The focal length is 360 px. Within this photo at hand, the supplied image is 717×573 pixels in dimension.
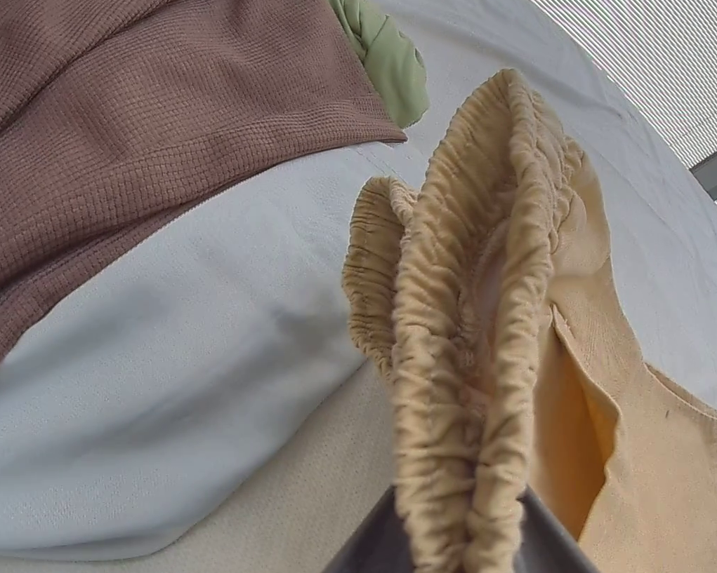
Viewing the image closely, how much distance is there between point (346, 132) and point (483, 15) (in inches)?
18.21

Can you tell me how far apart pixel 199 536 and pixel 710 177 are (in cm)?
160.1

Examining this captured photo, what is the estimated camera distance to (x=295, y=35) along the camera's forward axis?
176mm

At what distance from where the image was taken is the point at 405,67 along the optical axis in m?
0.216

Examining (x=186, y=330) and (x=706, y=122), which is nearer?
(x=186, y=330)

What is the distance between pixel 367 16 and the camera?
0.209 metres

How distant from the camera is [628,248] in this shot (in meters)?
0.336

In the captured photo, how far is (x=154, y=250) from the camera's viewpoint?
0.374 feet

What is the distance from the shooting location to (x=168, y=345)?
0.380ft

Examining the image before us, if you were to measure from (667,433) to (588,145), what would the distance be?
37.5cm

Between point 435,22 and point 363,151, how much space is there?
29.4 cm

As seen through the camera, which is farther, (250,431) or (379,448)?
(379,448)

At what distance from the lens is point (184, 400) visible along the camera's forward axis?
0.389 feet

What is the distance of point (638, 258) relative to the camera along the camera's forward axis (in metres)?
0.340

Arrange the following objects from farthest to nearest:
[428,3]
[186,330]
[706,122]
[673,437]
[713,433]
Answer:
[706,122]
[428,3]
[713,433]
[673,437]
[186,330]

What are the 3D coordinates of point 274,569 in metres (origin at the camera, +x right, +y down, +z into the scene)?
(-0.038, 0.108, 0.122)

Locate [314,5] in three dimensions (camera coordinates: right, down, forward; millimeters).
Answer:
(-34, -164, 185)

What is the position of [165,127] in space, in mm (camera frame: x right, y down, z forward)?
(-77, -60, 131)

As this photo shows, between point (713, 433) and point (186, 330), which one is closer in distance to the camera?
point (186, 330)

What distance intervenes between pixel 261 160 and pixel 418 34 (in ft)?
0.954

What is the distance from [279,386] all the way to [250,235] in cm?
5.8

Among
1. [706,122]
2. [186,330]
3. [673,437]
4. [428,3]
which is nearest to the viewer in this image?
[186,330]

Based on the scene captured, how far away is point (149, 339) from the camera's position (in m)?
0.112
